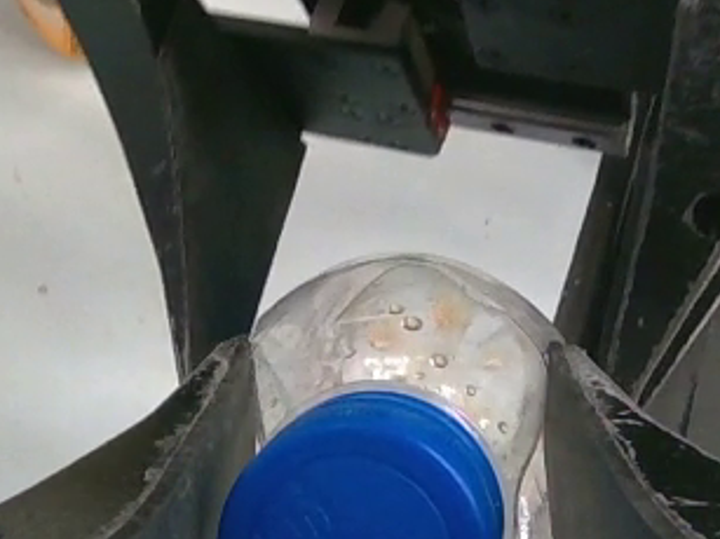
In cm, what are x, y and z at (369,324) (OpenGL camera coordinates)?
(0.2, -0.8, -13.8)

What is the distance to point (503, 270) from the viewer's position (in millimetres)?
508

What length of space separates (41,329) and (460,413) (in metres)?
0.35

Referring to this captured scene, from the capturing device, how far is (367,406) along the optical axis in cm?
10.7

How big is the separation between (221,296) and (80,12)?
0.07 m

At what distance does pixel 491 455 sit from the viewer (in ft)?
0.36

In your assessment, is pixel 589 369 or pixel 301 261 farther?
pixel 301 261

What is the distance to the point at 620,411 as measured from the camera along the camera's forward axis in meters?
0.11

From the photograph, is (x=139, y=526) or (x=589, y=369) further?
(x=589, y=369)

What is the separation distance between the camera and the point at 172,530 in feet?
0.32

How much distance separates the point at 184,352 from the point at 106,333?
24.1 cm

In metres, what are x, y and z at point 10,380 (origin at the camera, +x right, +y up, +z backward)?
(-0.157, -0.050, -0.423)

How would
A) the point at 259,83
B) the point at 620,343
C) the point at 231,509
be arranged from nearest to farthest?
the point at 231,509
the point at 620,343
the point at 259,83

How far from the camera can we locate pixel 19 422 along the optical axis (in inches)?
16.50

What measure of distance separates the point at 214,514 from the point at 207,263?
101 mm

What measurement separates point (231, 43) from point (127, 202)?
0.899 feet

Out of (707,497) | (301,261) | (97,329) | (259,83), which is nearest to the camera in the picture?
(707,497)

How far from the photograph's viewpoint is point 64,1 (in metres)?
0.17

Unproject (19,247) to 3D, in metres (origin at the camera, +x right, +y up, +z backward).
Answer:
(-0.159, 0.011, -0.441)

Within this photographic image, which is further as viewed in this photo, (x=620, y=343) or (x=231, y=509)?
(x=620, y=343)

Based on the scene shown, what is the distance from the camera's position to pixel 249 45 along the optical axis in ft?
0.67

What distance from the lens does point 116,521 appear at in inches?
3.27

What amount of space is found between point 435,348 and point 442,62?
96 millimetres
